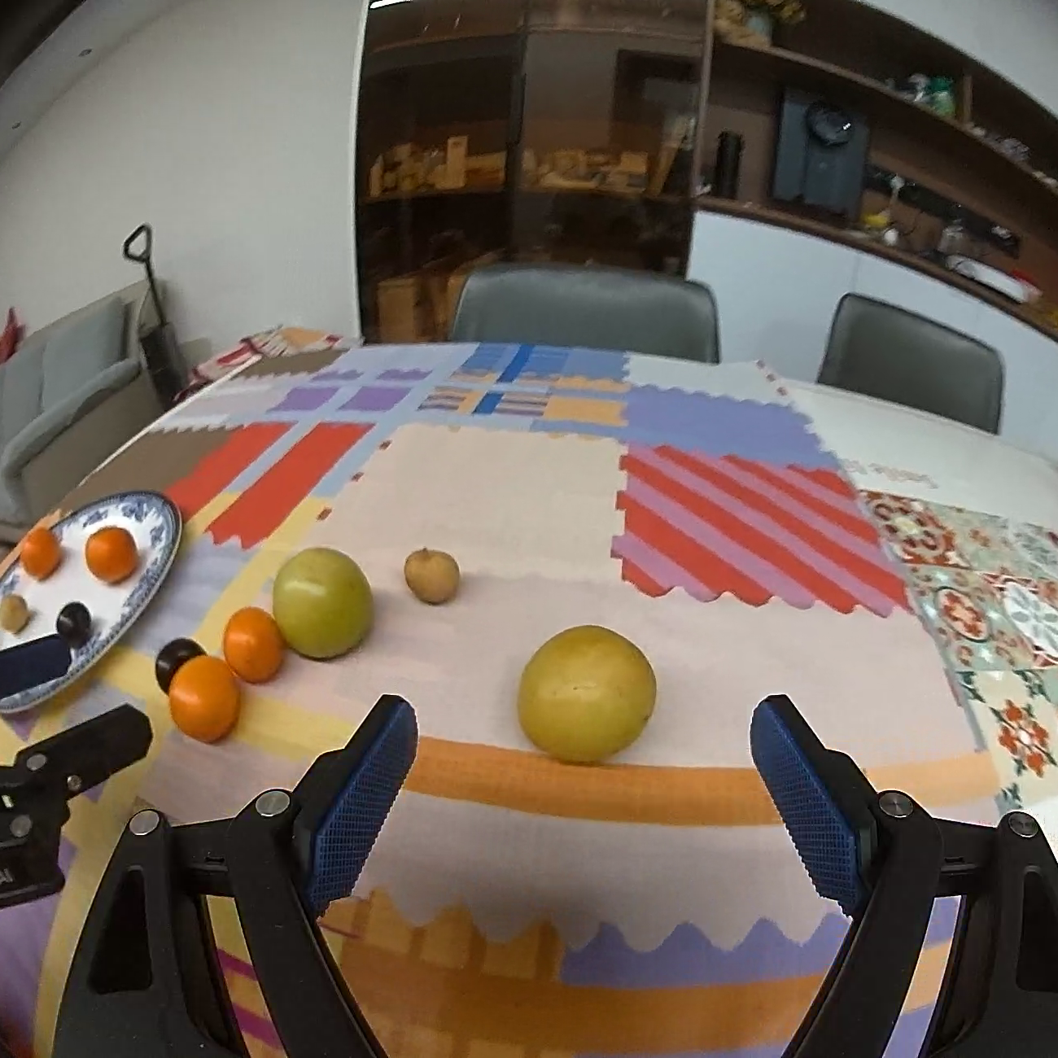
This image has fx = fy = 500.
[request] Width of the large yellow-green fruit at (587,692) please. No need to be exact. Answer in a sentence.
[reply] Measured across, the large yellow-green fruit at (587,692) comes to 5cm.
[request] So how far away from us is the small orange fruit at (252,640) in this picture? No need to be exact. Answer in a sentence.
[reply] From the lens, the small orange fruit at (252,640) is about 18cm away.
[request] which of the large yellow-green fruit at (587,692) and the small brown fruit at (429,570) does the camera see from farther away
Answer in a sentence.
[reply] Comparing the small brown fruit at (429,570) and the large yellow-green fruit at (587,692), the more distant object is the small brown fruit.
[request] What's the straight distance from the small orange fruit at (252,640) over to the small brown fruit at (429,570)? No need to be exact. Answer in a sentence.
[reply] In the real scene, the small orange fruit at (252,640) and the small brown fruit at (429,570) are separated by 9cm, point to point.
